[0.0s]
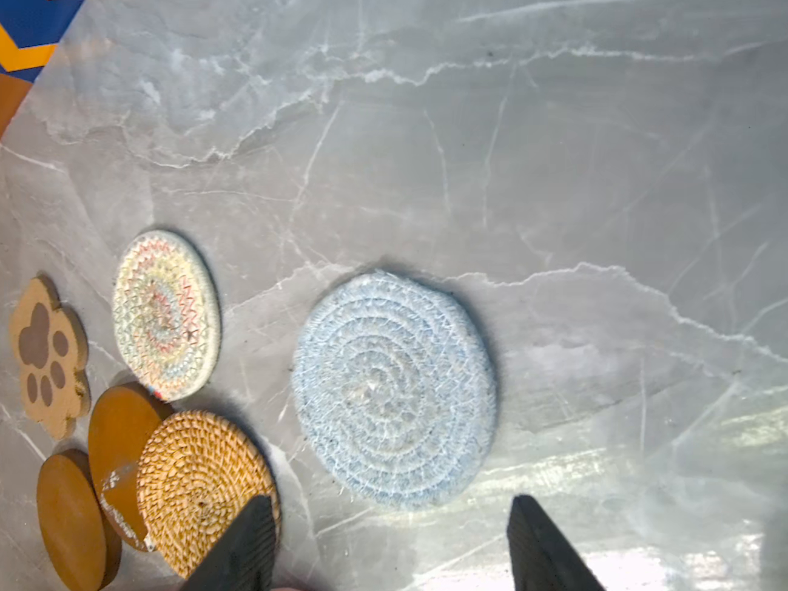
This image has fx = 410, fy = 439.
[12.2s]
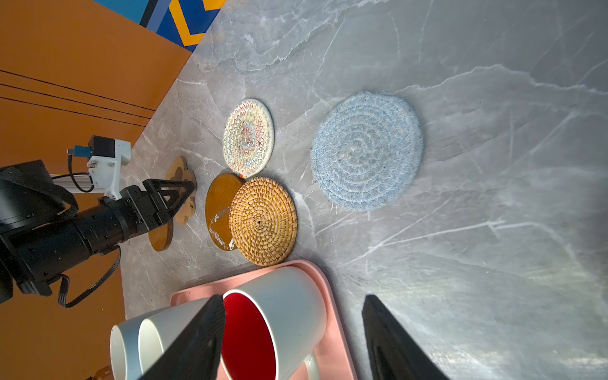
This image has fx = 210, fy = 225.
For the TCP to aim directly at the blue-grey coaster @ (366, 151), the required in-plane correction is seven centimetres to the right and two centimetres up.
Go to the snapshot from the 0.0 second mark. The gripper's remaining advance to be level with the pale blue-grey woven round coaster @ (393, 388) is nine centimetres.
